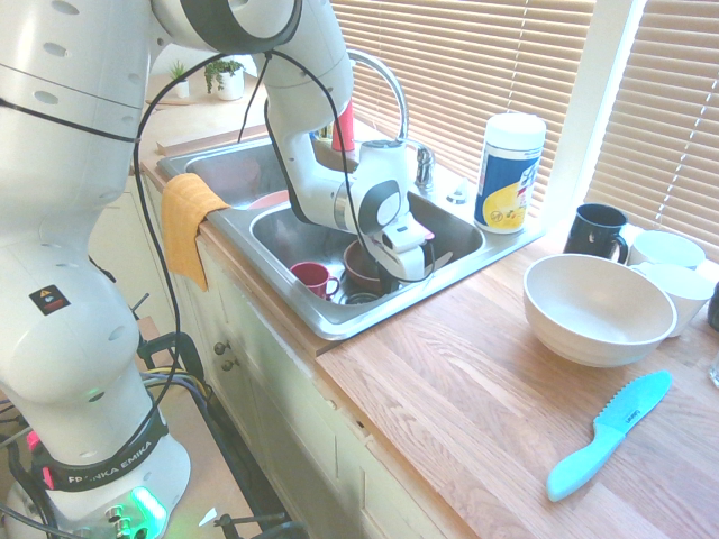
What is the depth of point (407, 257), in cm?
78.4
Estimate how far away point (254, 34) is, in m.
0.362
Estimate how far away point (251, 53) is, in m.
0.383
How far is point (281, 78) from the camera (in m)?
0.497
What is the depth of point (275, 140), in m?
0.641
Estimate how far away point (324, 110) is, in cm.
53.2
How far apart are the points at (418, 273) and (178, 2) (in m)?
0.560
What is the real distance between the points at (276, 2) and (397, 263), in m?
0.523
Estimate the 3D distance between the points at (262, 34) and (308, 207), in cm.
37.4
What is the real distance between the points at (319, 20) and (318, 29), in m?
0.008
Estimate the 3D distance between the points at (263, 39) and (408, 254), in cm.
47.7
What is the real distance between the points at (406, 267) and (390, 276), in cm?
10.5
